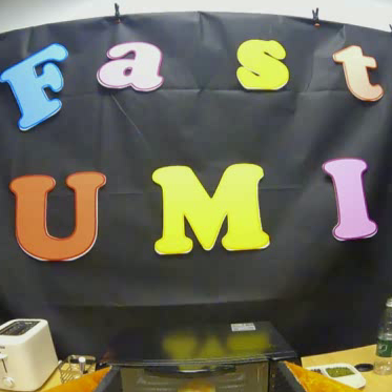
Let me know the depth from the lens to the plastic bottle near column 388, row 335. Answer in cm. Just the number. 58.2
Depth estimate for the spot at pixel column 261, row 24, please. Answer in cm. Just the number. 114.3
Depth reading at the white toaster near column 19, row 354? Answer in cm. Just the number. 56.5
